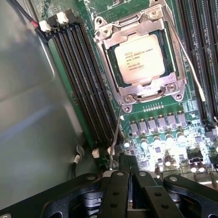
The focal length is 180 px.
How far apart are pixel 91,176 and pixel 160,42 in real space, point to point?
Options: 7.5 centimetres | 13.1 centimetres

13.1 centimetres

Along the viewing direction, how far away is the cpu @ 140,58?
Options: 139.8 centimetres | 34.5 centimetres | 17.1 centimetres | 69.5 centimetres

17.1 centimetres

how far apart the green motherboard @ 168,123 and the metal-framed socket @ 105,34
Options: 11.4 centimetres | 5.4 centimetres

11.4 centimetres

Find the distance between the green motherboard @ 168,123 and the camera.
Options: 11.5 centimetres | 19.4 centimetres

19.4 centimetres

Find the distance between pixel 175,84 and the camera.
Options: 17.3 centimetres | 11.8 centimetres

17.3 centimetres

